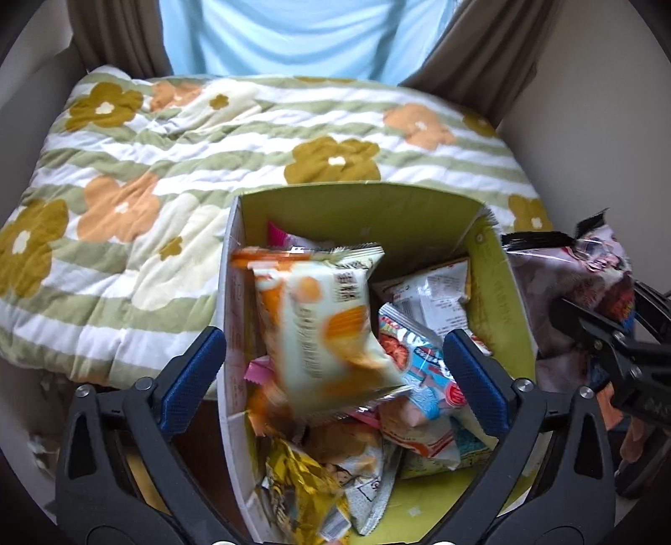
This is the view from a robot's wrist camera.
Input: Point to the quilt, then give the depth in mm.
Output: (x=168, y=168), 566 mm
Input: Point to the green cardboard box, then give the depth in mm.
Output: (x=420, y=218), 257 mm
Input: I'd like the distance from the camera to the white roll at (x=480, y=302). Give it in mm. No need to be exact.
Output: Can't see any white roll.
Input: Which lies at the greater depth: the white packet at (x=436, y=294) or the spot at (x=127, y=375)?
Output: The spot at (x=127, y=375).
